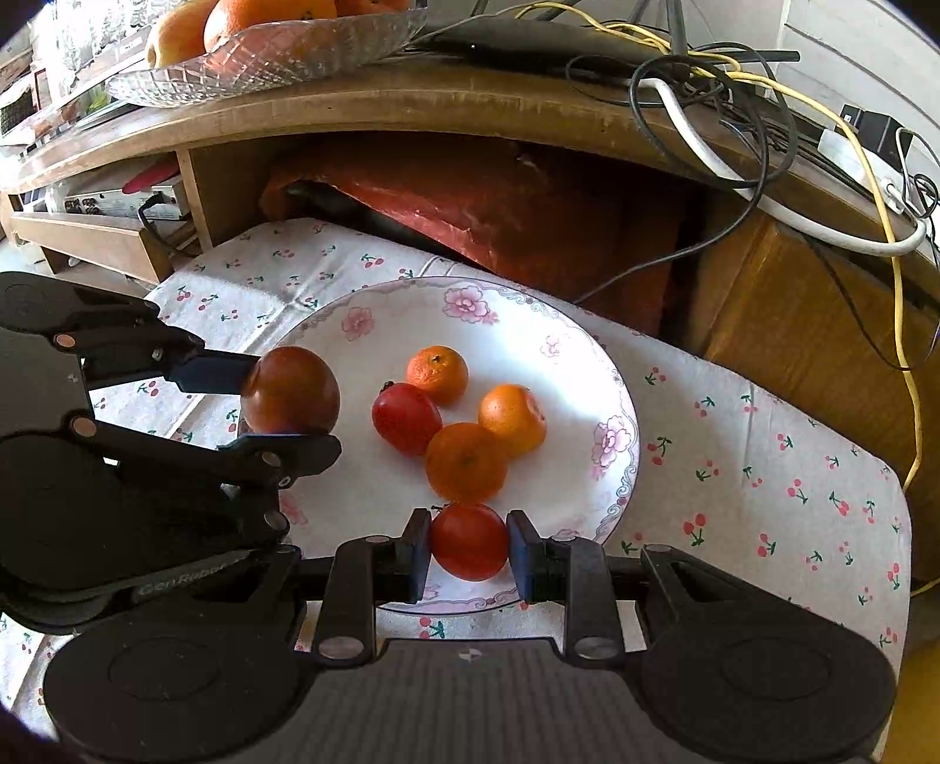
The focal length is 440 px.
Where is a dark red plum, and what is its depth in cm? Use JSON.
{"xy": [291, 389], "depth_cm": 15.7}
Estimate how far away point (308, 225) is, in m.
0.333
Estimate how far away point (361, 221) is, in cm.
32.9
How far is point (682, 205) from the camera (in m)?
0.362
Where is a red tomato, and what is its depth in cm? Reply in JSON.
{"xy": [405, 418], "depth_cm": 19.1}
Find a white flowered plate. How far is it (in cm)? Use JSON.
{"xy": [528, 317], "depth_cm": 23.8}
